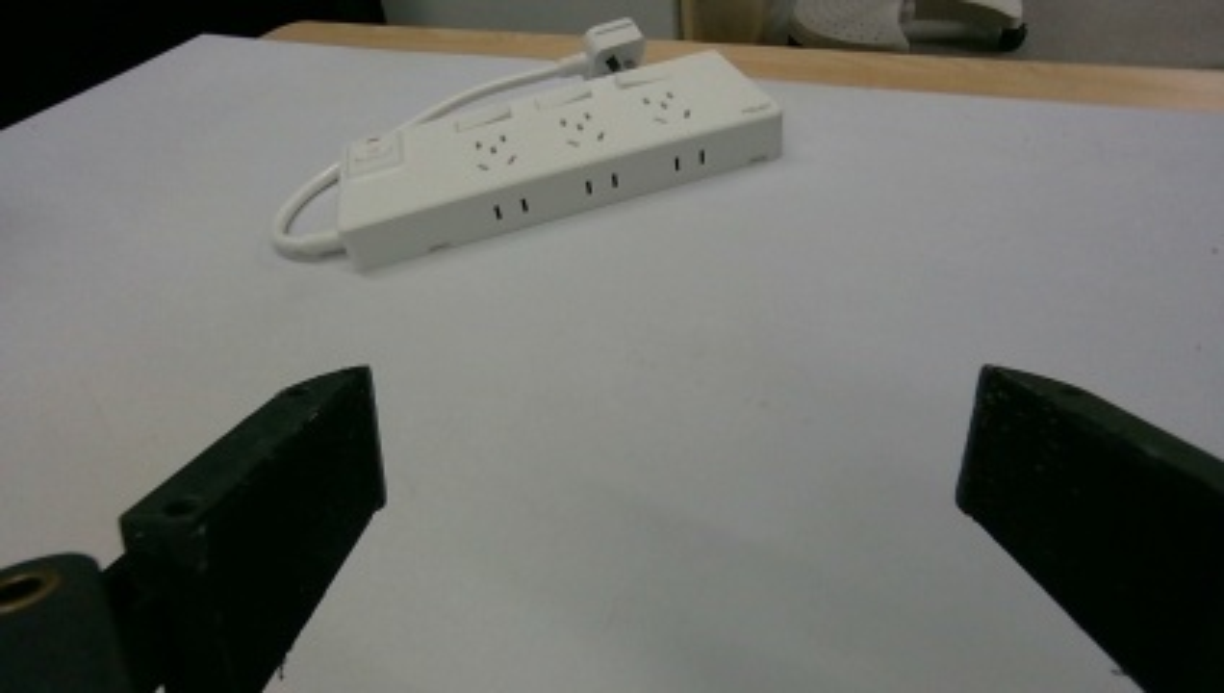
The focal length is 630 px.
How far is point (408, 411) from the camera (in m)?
0.228
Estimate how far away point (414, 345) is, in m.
0.252
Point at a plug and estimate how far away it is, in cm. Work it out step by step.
Position in the image: (613, 41)
Edges: (587, 53), (643, 39)
Apparent size = √((643 - 587)² + (53 - 39)²) = 58 px
True size ≈ 3.5 cm
Depth = focal length × true size / apparent size = 630 × 3.5 / 58 = 38.0 cm
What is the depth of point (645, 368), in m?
0.227
